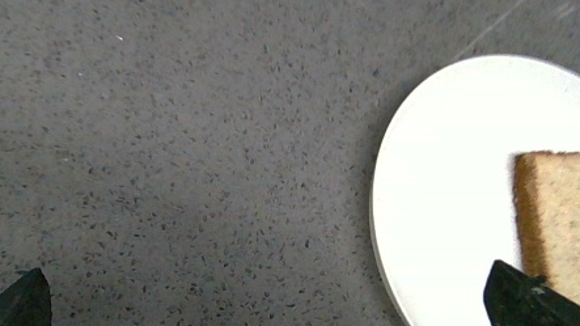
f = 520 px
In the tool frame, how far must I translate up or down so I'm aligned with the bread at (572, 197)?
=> down 72 millimeters
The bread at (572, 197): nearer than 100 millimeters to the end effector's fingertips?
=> no
